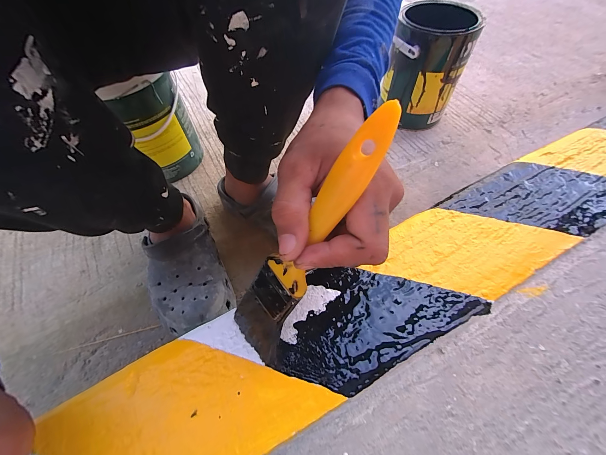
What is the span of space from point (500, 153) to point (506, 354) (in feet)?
1.89

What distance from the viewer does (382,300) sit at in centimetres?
22.7

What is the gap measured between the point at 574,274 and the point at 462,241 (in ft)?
0.31

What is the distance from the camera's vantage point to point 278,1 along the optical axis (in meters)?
0.17

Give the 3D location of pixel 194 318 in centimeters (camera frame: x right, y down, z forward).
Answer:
(-15.1, 12.6, 36.4)

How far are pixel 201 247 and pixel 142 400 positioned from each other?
0.806 ft

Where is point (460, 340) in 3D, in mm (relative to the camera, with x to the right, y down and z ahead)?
(127, 91, 211)

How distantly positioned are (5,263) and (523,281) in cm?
78.4

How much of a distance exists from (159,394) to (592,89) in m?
1.16

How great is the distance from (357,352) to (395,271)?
0.08 metres

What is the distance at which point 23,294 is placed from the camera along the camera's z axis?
0.45 meters

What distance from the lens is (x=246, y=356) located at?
20.7cm

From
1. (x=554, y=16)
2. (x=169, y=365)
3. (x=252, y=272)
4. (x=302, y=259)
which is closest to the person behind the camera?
(x=302, y=259)

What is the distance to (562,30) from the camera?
3.053 ft

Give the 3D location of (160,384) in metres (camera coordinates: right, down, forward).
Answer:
(-0.108, 0.119, 0.198)

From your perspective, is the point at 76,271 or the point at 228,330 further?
the point at 76,271

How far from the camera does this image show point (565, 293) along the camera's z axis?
8.88 inches

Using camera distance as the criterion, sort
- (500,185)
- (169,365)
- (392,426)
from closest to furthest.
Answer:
(392,426), (169,365), (500,185)

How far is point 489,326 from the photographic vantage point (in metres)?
0.21

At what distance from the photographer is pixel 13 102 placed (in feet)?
0.45

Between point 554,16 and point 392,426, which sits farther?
point 554,16

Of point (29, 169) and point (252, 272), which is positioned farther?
point (252, 272)

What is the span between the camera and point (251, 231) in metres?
0.49
